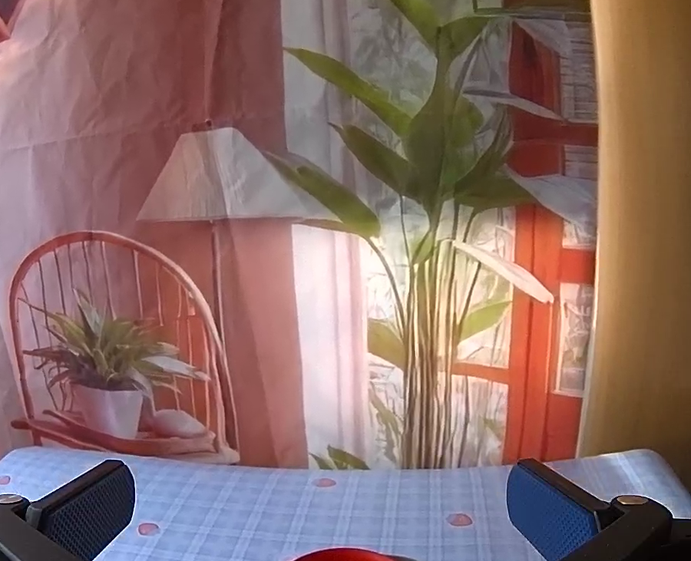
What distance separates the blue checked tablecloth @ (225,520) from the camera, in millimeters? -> 623 millimeters
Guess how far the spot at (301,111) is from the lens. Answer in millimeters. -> 717 millimeters
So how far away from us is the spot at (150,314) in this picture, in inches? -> 32.7 inches
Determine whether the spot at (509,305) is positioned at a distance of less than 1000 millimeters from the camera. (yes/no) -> yes
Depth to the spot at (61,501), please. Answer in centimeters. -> 9.4 centimeters
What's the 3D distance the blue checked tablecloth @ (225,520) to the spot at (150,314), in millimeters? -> 346 millimeters
